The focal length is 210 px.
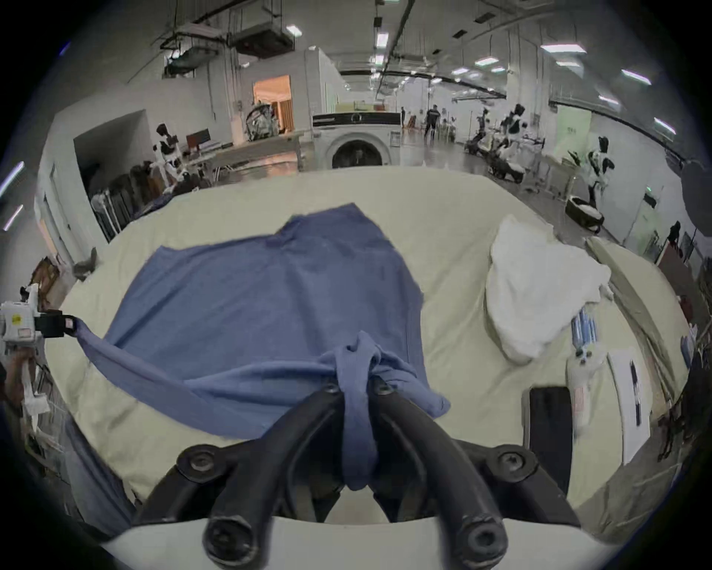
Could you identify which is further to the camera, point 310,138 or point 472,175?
point 310,138

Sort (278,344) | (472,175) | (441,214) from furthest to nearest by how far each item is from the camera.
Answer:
(472,175) > (441,214) > (278,344)

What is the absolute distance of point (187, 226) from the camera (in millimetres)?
551

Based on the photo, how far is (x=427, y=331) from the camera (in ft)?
0.867

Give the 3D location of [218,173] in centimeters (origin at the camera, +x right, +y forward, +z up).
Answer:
(-303.6, 360.0, 245.8)

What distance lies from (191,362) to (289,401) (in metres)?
0.202

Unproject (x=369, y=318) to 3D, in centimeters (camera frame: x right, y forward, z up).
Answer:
(1.8, 27.7, -4.5)

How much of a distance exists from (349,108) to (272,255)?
783.8cm

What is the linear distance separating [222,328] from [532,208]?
3419 mm

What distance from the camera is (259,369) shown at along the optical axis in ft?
0.543

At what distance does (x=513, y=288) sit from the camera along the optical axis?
0.273m

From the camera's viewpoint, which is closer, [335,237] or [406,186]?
[335,237]

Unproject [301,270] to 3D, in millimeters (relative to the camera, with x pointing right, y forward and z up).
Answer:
(-92, 349, 25)

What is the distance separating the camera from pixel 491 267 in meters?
0.333

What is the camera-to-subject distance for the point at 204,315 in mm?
296

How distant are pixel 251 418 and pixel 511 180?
179.48 inches

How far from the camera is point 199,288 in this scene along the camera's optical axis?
0.342m

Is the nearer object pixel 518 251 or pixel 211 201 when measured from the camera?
pixel 518 251

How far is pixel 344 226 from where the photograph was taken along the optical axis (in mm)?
411

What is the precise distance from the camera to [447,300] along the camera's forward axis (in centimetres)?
29.6

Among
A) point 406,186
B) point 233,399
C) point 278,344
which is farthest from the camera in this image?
point 406,186

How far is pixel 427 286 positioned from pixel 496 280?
0.390 ft

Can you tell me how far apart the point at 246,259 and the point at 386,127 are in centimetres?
127.5
